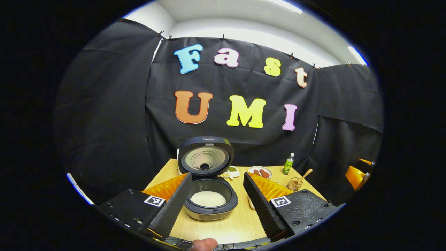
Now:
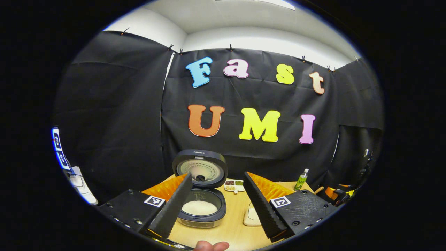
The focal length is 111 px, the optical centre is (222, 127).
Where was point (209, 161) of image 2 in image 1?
[218, 148]
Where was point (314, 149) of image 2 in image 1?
[295, 136]
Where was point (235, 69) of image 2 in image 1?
[225, 58]
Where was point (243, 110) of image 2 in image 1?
[231, 97]
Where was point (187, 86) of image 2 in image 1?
[174, 72]
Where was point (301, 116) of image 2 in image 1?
[285, 105]
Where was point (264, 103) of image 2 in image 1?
[251, 91]
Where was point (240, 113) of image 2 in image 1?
[228, 100]
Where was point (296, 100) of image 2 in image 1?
[281, 90]
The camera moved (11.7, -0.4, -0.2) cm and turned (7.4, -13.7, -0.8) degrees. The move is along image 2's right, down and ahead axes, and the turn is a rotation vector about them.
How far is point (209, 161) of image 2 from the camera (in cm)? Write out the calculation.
Same point in image 1: (218, 148)
Lens distortion: too large to triangulate
Estimated depth ≈ 36.2 cm
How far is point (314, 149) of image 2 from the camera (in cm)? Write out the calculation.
Same point in image 1: (295, 136)
Lens distortion: too large to triangulate
Estimated depth ≈ 67.5 cm
